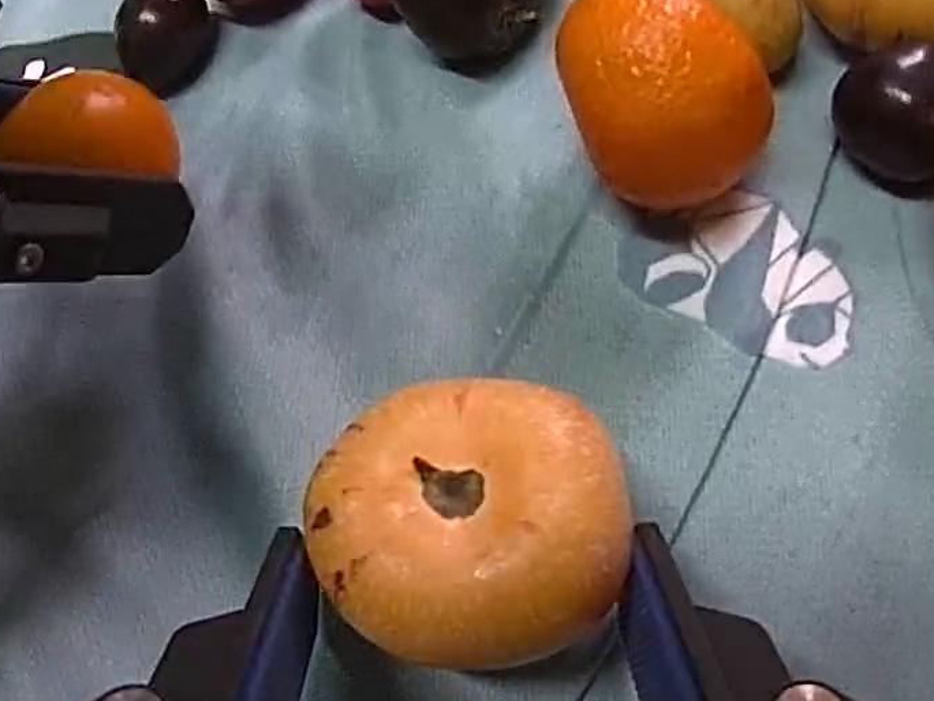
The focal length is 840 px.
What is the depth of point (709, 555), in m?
0.130
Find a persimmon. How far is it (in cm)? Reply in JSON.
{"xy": [85, 122], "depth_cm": 13.6}
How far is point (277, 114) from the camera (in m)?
0.197
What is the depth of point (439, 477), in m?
0.111
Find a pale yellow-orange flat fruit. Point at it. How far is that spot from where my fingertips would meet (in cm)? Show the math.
Where the fingertips would meet: at (481, 567), depth ≈ 12.9 cm
Pale yellow-orange flat fruit: at (470, 522), depth ≈ 10.6 cm
Forward = object depth − fingertip depth = 10.6 − 12.9 = -2.3 cm
Right of the fingertips ≈ -0.2 cm
Down from the fingertips ≈ -1.3 cm
Distance = √(forward² + right² + down²) = √((-2.3)² + (-0.2)² + (-1.3)²) = 2.6 cm
